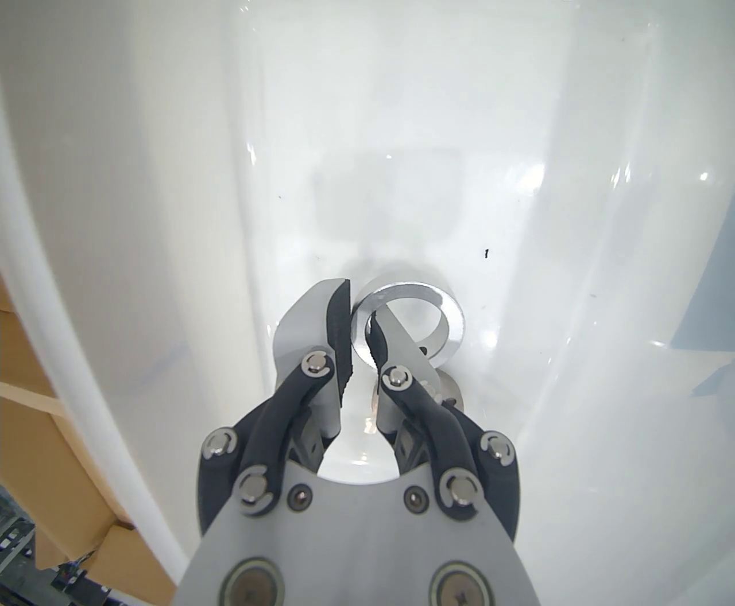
Give me the range from the camera to the point at (457,226). Use a full sentence.

From the lens, the point at (457,226) is about 131 millimetres away.

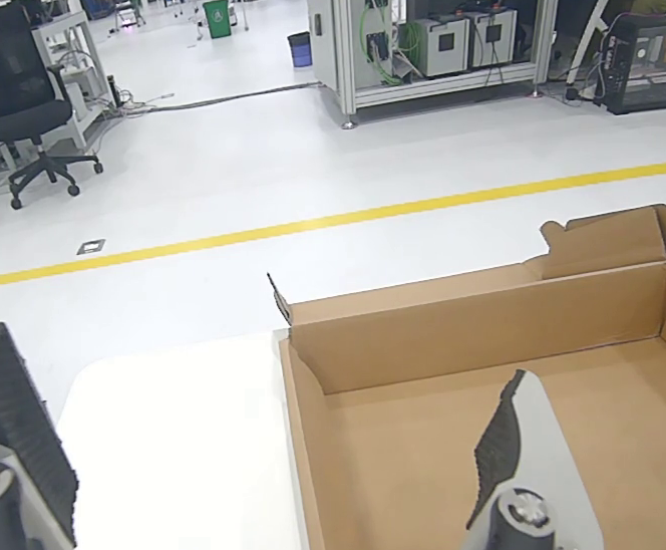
Give me the range from the camera to the point at (122,128). Use a full sentence.

From the lens, the point at (122,128) is about 3941 millimetres away.

